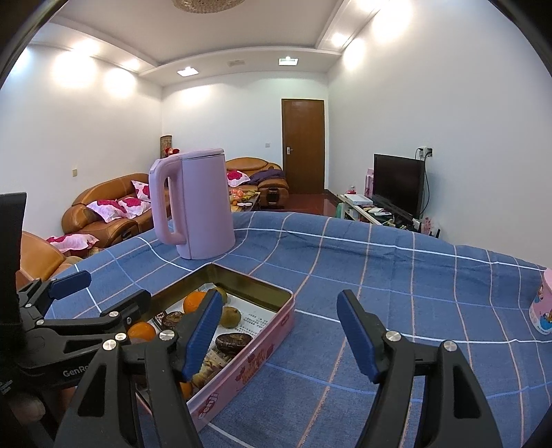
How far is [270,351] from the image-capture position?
0.204 meters

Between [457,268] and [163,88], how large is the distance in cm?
539.6

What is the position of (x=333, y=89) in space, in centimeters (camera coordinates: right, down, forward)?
(105.9, -283.5, 324.2)

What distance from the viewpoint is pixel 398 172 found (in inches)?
58.93

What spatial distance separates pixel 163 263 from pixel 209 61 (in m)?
4.062

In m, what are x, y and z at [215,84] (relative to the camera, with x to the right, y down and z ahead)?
(-1.311, -3.201, 3.443)

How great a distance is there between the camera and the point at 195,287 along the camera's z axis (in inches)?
11.55

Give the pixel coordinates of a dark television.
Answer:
(398,183)

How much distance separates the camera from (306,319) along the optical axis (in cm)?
25.9

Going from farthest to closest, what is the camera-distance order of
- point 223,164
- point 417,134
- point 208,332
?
point 417,134 → point 223,164 → point 208,332

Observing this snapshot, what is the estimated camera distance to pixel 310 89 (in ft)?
11.777

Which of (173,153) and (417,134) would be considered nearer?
(417,134)

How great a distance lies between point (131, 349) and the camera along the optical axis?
6.2 centimetres

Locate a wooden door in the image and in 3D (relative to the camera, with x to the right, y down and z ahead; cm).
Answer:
(303,145), at (51.1, -188.7, 404.6)

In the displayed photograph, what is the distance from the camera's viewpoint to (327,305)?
0.918ft

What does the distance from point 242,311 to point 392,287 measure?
0.236 m

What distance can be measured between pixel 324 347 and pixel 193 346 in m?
0.188

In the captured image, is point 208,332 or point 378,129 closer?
point 208,332

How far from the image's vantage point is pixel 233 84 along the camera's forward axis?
11.408ft
